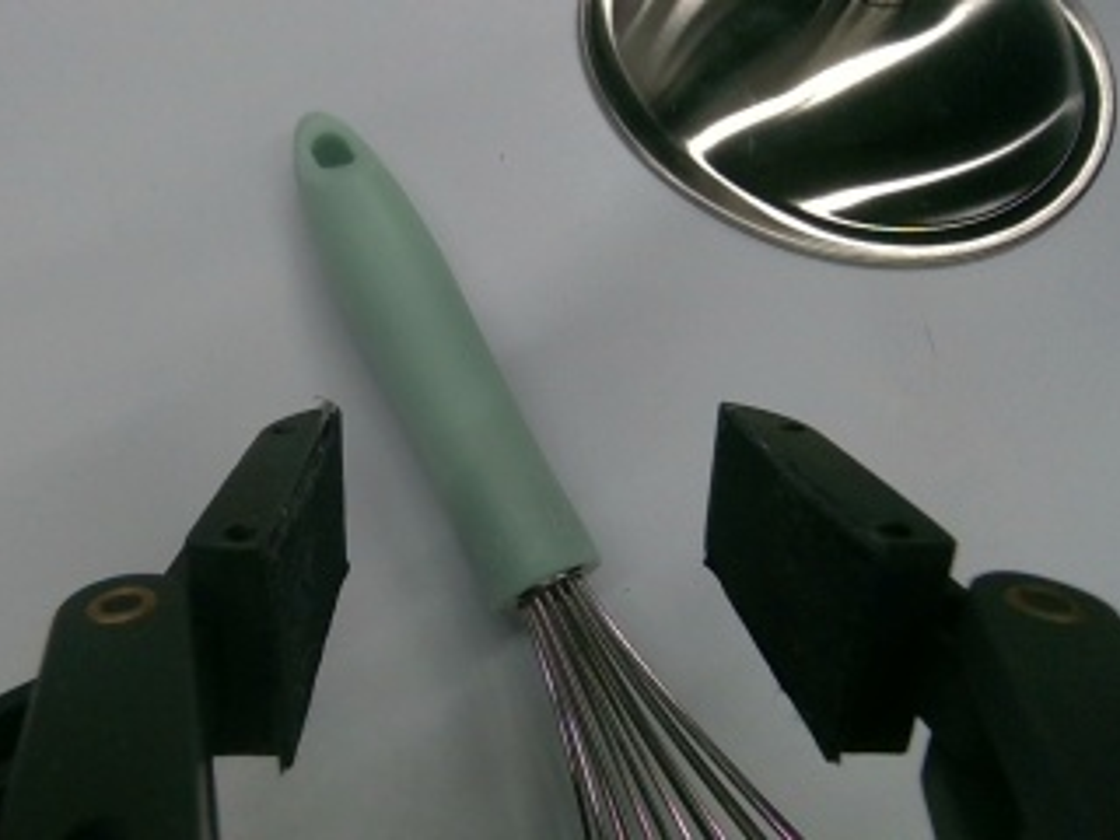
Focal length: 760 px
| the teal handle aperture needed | 23 mm |
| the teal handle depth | 136 mm |
